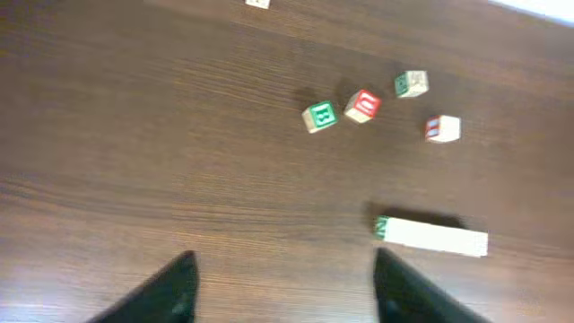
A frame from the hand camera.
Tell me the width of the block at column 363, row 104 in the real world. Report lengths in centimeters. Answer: 3.7 cm
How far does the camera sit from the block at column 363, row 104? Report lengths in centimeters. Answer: 38.5 cm
